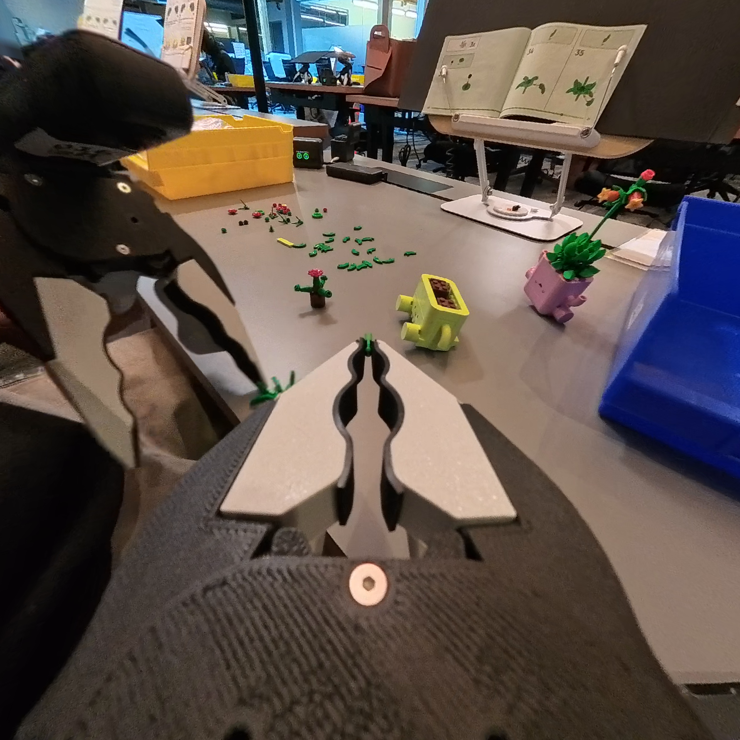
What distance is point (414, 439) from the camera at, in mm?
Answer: About 82 millimetres
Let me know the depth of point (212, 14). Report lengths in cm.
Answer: About 482.7 centimetres
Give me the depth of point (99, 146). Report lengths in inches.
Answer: About 5.6 inches
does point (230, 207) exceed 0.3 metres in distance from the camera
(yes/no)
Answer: Yes
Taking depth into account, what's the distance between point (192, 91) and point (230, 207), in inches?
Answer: About 44.2 inches
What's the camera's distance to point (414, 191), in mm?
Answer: About 703 millimetres
